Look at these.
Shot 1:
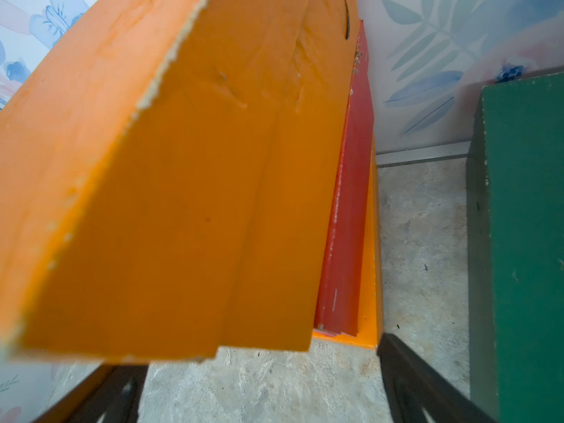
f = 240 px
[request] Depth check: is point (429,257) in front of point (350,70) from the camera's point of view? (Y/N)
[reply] N
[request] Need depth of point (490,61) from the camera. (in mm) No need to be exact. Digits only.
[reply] 290
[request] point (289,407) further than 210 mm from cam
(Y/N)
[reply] Y
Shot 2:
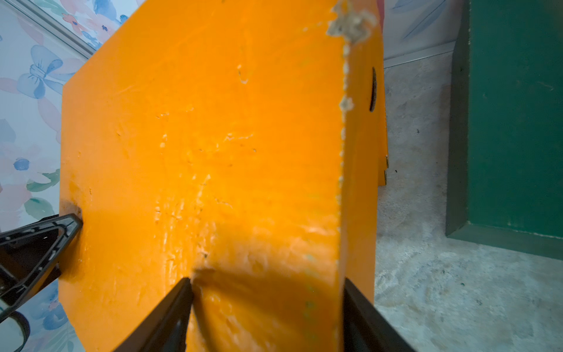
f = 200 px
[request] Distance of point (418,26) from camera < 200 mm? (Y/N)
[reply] N
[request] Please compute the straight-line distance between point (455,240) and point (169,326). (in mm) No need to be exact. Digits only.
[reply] 379
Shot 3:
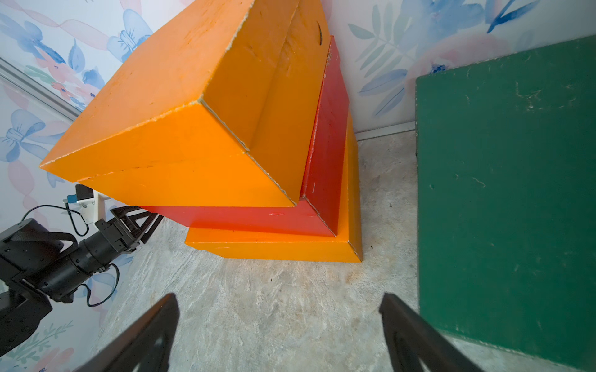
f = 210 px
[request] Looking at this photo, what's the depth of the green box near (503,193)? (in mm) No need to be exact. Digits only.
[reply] 221
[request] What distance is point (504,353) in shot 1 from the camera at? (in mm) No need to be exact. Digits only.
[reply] 179
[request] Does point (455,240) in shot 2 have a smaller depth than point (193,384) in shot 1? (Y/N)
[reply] Y
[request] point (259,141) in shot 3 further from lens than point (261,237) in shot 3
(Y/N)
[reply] N
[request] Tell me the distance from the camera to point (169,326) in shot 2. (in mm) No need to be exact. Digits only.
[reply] 72
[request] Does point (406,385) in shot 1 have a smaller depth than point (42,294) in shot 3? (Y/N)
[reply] Y
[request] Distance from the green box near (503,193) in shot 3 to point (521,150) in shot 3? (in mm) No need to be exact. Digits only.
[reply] 53
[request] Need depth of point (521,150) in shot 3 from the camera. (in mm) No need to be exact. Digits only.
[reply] 230
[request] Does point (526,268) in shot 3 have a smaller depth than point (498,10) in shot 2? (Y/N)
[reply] Y
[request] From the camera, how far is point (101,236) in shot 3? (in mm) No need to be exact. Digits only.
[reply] 370
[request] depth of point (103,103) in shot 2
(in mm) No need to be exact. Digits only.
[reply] 170
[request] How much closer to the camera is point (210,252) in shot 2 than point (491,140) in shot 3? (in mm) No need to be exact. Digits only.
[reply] 153
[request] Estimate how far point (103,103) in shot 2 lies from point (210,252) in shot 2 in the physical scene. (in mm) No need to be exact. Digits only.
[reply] 165
